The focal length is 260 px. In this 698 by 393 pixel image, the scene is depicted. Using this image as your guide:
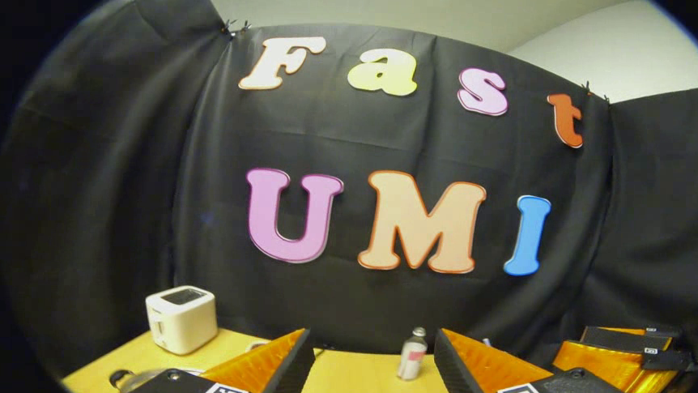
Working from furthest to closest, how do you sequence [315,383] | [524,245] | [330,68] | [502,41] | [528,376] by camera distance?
[502,41] → [330,68] → [524,245] → [315,383] → [528,376]

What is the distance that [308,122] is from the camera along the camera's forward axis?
76.0 centimetres

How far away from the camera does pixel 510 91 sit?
0.709 meters

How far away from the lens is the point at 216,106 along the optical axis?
0.782m

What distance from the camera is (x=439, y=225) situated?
0.686 m

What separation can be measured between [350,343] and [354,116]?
2.614 feet

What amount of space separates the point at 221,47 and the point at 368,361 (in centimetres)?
137.5

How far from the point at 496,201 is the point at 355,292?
525 mm

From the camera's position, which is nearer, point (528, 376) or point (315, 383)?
point (528, 376)

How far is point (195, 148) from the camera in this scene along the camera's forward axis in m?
0.768

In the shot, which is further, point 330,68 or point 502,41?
point 502,41

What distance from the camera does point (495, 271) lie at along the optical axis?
67.1 cm

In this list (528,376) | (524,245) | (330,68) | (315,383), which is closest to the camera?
(528,376)

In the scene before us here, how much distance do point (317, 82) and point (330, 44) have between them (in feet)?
0.666

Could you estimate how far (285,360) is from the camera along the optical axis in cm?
9.8

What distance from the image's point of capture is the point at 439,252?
2.227 feet

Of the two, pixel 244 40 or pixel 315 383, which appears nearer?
pixel 315 383

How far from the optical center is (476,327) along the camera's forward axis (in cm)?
67.5

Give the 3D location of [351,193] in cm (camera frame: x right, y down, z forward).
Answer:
(0.8, -1.1, 72.5)

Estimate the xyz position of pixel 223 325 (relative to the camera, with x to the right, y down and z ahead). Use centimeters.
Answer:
(-45.5, 49.1, 72.7)

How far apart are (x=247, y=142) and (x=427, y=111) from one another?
57.0 cm

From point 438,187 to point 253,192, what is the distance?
1.808ft

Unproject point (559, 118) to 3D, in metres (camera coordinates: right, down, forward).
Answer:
(0.738, -0.348, 0.662)
